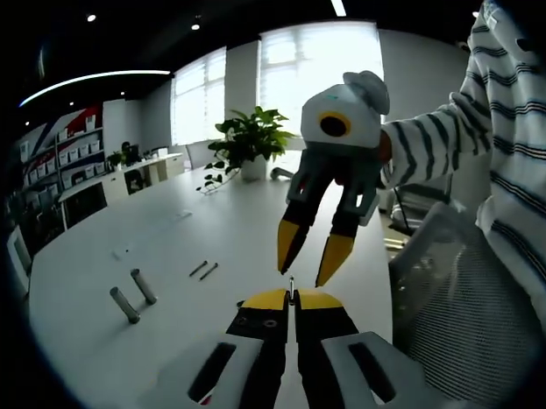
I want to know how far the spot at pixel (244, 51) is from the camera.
about 2.2 m

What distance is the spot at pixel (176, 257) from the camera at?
about 0.4 m

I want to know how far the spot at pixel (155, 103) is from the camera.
about 3.6 m

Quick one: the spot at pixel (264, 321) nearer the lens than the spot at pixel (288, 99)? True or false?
true

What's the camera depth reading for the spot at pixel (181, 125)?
about 3.4 m

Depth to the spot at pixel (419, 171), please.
about 0.2 m

